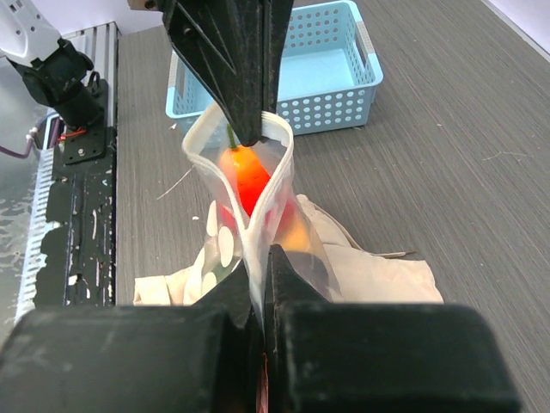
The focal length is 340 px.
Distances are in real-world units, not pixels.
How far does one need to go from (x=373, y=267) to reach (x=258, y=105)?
258 mm

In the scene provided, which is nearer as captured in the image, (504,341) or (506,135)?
(504,341)

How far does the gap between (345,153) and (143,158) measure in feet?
1.033

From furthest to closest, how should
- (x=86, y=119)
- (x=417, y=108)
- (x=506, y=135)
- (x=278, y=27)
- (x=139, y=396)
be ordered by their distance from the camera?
1. (x=86, y=119)
2. (x=417, y=108)
3. (x=506, y=135)
4. (x=278, y=27)
5. (x=139, y=396)

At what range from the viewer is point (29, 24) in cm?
43.5

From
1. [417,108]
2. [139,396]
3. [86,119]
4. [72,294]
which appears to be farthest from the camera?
[86,119]

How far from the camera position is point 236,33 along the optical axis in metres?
0.156

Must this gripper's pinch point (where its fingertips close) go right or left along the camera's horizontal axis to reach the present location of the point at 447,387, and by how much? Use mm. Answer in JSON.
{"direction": "right", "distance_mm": 18}

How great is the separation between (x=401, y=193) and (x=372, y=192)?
3.7 centimetres

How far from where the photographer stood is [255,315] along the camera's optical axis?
0.261 feet

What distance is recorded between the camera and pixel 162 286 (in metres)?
0.382

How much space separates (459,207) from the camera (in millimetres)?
422

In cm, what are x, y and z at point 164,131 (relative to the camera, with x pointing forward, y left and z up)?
(56.2, 17.7, 13.2)

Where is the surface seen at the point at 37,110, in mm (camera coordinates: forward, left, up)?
(640, 447, 191)

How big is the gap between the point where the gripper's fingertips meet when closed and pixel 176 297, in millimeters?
266

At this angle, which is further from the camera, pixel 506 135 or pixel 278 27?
pixel 506 135

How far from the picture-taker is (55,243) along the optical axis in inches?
18.71

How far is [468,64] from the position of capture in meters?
0.544

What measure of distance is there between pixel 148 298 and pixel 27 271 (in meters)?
0.213

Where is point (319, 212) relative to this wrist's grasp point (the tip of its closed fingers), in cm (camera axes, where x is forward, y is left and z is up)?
(26.1, -6.1, 1.6)

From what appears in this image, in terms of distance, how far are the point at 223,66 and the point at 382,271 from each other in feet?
0.923

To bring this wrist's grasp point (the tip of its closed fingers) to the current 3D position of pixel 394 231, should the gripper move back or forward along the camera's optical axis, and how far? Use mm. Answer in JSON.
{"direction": "forward", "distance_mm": 269}

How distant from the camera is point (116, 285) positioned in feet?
1.417

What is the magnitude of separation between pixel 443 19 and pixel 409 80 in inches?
6.98

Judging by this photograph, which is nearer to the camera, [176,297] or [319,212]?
[176,297]

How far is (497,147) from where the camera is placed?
45.8 cm

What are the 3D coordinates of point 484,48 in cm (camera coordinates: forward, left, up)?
(55.9, -35.8, 27.0)
